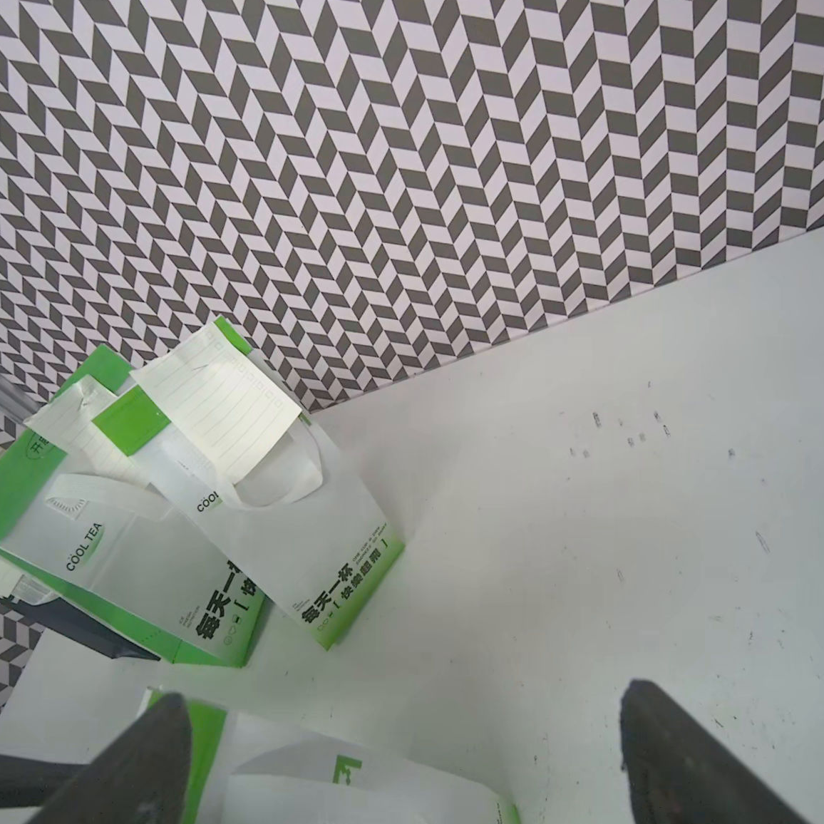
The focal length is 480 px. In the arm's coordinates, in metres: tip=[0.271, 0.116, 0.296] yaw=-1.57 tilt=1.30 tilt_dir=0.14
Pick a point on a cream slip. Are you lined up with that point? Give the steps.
Cream slip: at (226, 413)
Where the gripper would land if it went straight down: below the picture
Offset right in the picture ~ -0.158 m
Offset up in the picture ~ 0.228 m
Picture right, in the arm's axes = (cos(yaw), sin(yaw)) = (cos(-1.57), sin(-1.57)) = (0.001, -1.000)
Picture up, in the arm's axes = (-sin(yaw), cos(yaw)) = (1.000, 0.001)
Move = offset right * picture right + offset up * picture up = -0.158 * (0.001, -1.000) + 0.228 * (1.000, 0.001) = (0.228, 0.158) m
Target = tip + move = (0.271, 0.116) + (0.228, 0.158) = (0.499, 0.274) m
Length of the move = sqrt(0.228**2 + 0.158**2) = 0.277 m
Lined up (within 0.02 m)? 0.277 >= 0.02, so no
